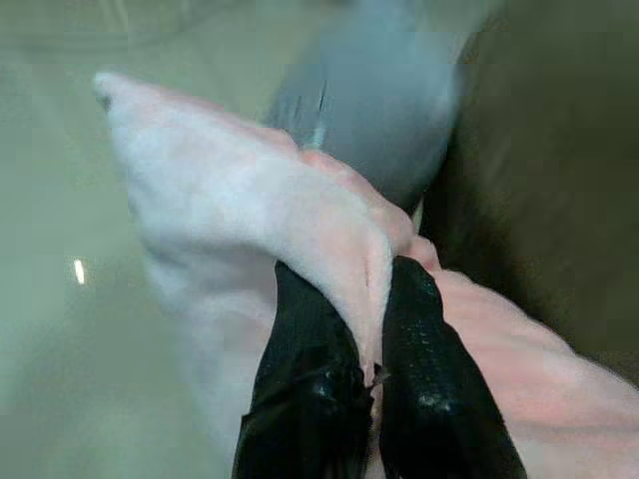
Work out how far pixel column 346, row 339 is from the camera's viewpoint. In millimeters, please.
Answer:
64 millimeters
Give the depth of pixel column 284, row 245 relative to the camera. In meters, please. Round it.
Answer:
0.08 meters
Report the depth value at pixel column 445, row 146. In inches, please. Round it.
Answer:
10 inches
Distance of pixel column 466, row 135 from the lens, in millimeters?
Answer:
244 millimeters
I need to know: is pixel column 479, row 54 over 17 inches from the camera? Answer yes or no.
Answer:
No
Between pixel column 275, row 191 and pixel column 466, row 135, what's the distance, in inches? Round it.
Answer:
7 inches
